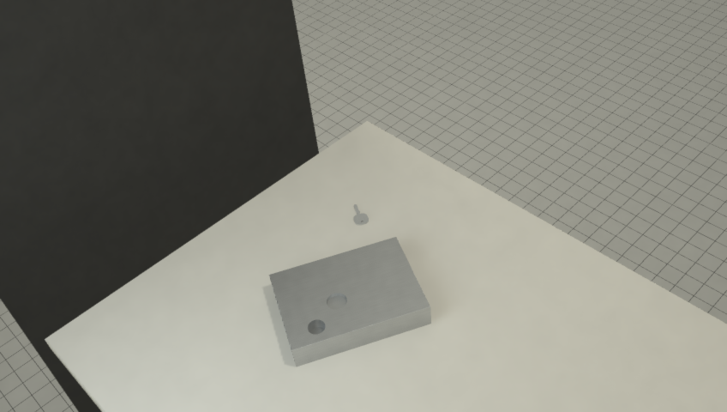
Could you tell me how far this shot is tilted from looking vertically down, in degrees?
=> 46°.
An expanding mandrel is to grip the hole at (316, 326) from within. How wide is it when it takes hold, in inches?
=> 1.0 in.
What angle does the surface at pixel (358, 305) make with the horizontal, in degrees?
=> 0°.
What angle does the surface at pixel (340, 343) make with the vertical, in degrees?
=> 0°.
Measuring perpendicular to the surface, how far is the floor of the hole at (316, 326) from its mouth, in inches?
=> 0.7 in.
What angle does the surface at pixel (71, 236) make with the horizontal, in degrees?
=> 90°.
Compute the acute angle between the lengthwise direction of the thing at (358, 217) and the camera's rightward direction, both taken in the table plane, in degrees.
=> 74°.
